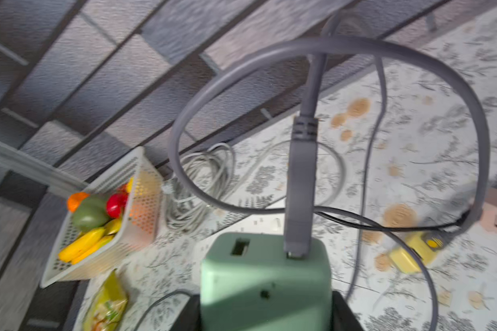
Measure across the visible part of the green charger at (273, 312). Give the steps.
Actual size ≈ 3.8 cm
Endpoints: (200, 312), (330, 313)
Size in the image = √((330 - 200)² + (313 - 312)²) = 130 px
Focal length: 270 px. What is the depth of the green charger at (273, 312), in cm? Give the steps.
Distance = focal length × actual size / size in the image = 270 × 3.8 / 130 = 7.9 cm
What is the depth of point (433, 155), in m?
0.363
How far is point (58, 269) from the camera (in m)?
0.716
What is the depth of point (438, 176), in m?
0.348
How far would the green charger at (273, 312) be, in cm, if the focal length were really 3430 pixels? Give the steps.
Distance = focal length × actual size / size in the image = 3430 × 3.8 / 130 = 100.3 cm
